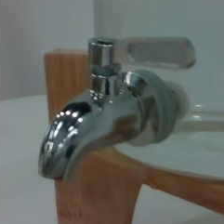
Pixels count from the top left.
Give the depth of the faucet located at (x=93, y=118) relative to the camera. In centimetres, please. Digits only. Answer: 23
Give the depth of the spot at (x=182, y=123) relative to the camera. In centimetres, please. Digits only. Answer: 25
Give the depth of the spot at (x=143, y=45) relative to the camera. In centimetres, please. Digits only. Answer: 21
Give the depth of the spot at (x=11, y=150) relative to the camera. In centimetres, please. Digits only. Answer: 60
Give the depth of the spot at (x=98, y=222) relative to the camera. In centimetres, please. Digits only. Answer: 34
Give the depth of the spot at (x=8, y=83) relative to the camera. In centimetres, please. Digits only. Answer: 88
